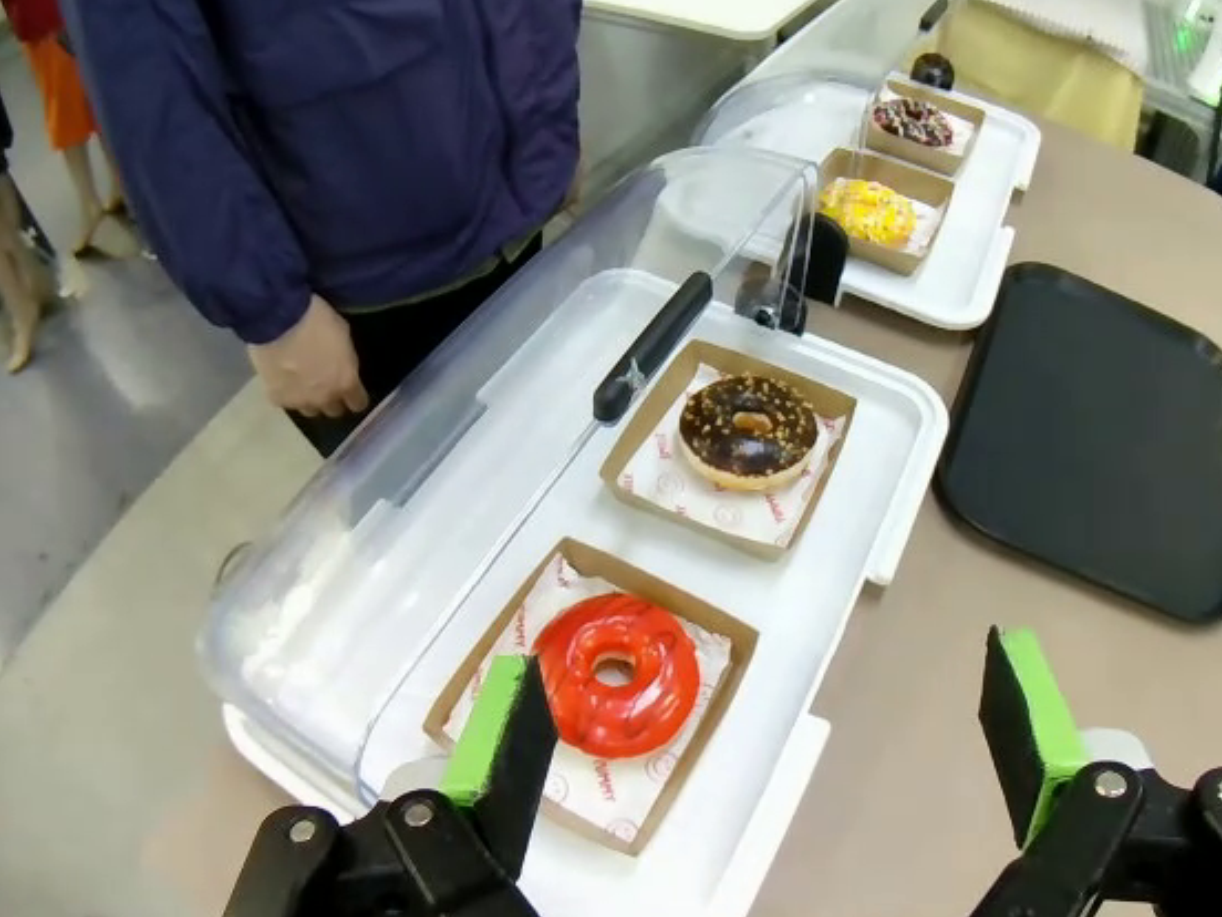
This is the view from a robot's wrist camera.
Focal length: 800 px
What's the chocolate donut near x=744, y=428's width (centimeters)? About 9.1 cm
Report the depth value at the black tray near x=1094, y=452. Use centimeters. About 58.6 cm
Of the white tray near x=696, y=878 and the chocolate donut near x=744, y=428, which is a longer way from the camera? The chocolate donut
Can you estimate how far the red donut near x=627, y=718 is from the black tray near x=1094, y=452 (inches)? About 16.5 in
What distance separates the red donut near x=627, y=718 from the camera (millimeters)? About 386 mm
